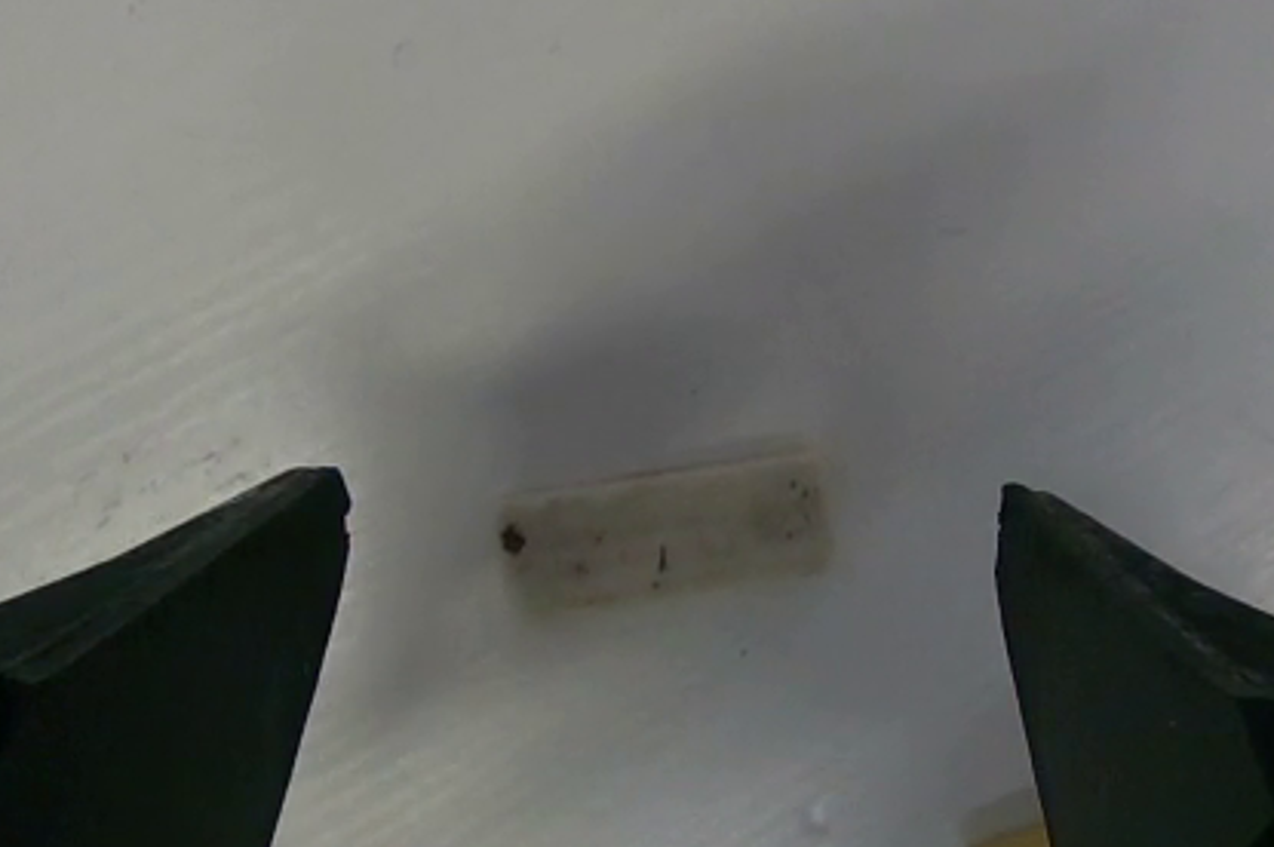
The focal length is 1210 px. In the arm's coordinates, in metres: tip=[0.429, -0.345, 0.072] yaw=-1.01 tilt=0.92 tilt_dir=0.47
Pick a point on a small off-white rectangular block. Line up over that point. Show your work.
Small off-white rectangular block: pixel (673, 532)
Where the gripper would land: (644, 489)
Error right in the image ≈ 0.005 m
Error up in the image ≈ -0.007 m
Image right, in the arm's axes = (cos(yaw), sin(yaw)) = (cos(-1.01), sin(-1.01)) = (0.532, -0.847)
Image up, in the arm's axes = (-sin(yaw), cos(yaw)) = (0.847, 0.532)
Move = error right × image right + error up × image up = 0.005 × (0.532, -0.847) + (-0.007) × (0.847, 0.532) = (-0.003, -0.008) m
Goal = tip + move = (0.429, -0.345) + (-0.003, -0.008) = (0.426, -0.353) m
Length of the move = √((-0.003)² + (-0.008)²) = 0.009 m
Lined up before moving (within 0.02 m)? 0.009 < 0.02, so yes
